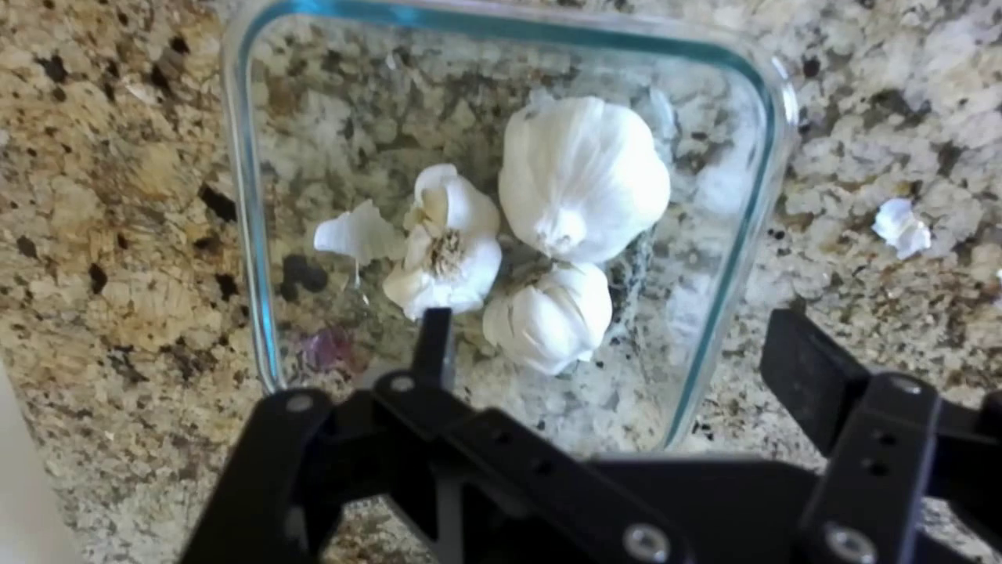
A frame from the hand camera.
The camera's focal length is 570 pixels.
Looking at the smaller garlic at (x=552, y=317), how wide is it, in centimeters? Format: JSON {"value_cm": 5.0}
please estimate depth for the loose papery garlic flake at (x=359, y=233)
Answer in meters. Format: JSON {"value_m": 0.250}
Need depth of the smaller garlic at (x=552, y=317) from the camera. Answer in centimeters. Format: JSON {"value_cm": 21.6}
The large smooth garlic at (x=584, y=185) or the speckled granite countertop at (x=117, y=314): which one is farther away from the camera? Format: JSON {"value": "speckled granite countertop"}
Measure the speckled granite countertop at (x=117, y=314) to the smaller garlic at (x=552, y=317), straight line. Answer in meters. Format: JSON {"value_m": 0.232}
